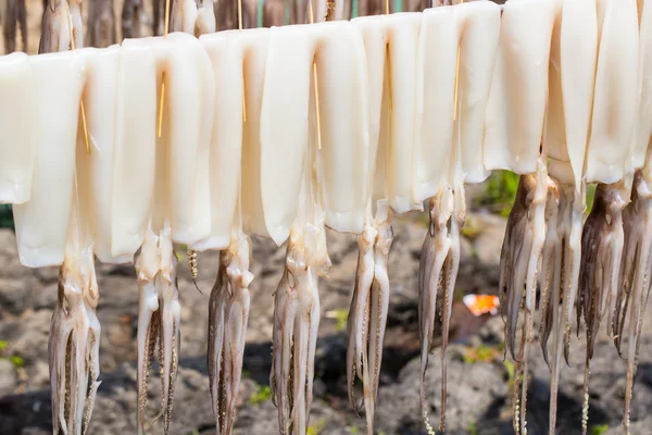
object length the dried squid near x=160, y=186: 0.44m
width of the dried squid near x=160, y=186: 0.10m
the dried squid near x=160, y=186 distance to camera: 1.50m
